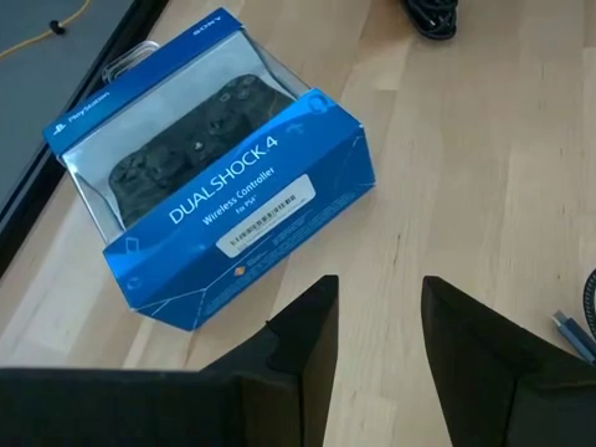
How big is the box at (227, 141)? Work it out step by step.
Actual size: about 16.9 cm
Opposite edges: (105, 240), (302, 82)
Apparent size = sqrt((302 - 105)^2 + (240 - 82)^2) = 253 px
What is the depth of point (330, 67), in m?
0.368
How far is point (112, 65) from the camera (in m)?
0.324
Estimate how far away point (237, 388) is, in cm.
3.6
